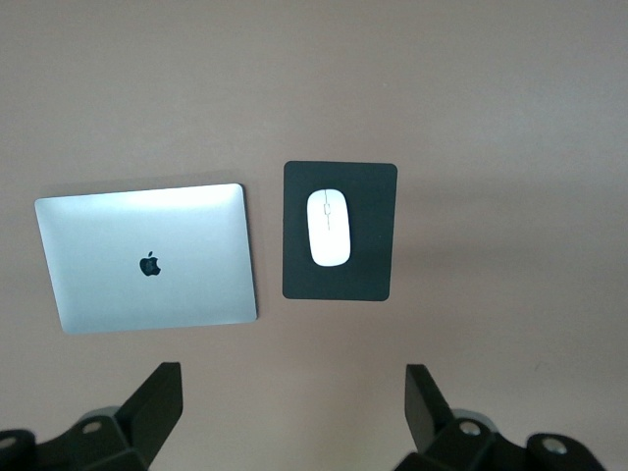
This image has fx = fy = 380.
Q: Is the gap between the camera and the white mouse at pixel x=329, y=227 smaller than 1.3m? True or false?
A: true
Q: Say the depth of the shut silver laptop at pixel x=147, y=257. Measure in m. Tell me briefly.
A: Estimated at 0.565m.
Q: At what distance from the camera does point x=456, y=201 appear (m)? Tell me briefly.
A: Looks like 0.564m.
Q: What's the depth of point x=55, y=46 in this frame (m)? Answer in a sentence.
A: I'd say 0.515m.
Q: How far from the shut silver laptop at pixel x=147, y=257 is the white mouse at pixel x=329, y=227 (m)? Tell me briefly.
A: Roughly 0.274m.
